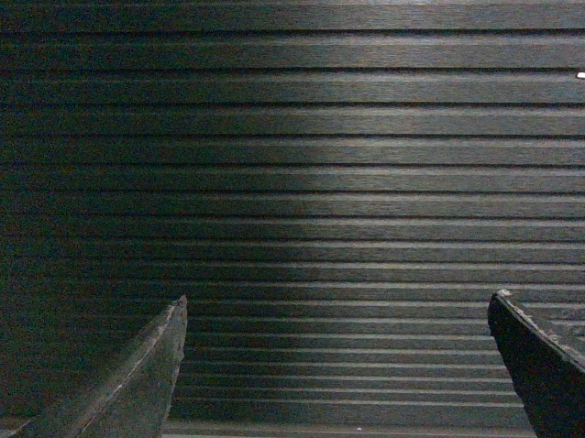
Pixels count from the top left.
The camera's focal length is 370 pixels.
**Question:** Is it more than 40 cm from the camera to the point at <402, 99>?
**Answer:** no

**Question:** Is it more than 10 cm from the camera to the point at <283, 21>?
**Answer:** yes

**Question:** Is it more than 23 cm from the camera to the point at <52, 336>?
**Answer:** yes

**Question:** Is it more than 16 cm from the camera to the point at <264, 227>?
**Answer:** yes

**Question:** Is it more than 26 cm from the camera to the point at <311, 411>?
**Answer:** yes

